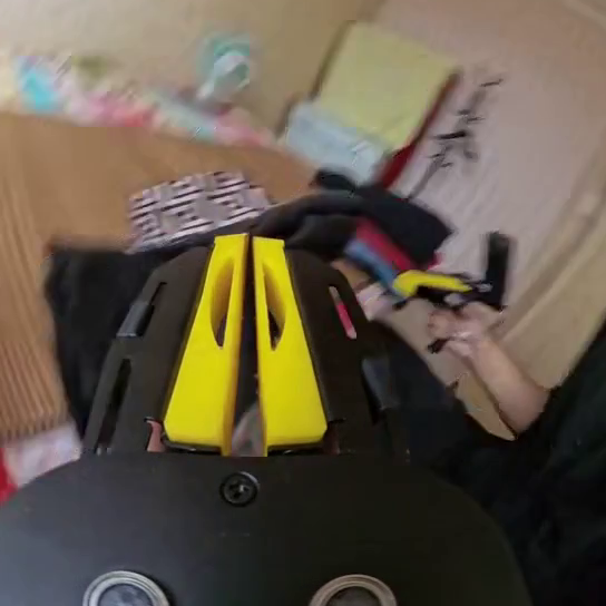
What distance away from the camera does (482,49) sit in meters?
1.701

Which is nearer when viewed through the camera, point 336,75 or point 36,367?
point 36,367

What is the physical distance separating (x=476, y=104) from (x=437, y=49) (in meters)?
0.543

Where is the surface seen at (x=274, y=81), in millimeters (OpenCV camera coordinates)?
(-164, -1601, 1922)

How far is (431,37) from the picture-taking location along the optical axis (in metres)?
1.831

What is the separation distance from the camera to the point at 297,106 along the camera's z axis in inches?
86.09

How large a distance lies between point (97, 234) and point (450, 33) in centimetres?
282.1

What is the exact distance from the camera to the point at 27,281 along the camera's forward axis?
0.313 metres

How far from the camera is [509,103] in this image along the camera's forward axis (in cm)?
178.6

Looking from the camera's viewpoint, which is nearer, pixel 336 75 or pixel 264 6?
pixel 264 6

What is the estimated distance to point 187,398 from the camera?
0.069 m

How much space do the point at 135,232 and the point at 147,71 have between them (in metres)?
1.518

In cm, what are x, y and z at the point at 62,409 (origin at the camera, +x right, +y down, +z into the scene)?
(-25.2, 12.8, 27.2)

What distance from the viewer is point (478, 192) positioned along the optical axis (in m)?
2.146

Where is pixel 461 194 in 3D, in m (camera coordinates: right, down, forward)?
(1.258, -0.784, 2.207)

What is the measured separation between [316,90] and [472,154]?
1.363 meters

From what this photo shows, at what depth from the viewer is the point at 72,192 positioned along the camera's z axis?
0.475m

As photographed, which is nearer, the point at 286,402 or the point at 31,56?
the point at 286,402

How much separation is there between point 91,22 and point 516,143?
284.6 cm

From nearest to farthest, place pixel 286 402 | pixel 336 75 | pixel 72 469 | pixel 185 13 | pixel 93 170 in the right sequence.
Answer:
pixel 72 469
pixel 286 402
pixel 93 170
pixel 185 13
pixel 336 75

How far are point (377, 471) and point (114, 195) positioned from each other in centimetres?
67.5

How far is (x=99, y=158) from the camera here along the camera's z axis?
60.1 centimetres

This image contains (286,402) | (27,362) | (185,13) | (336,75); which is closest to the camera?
(286,402)
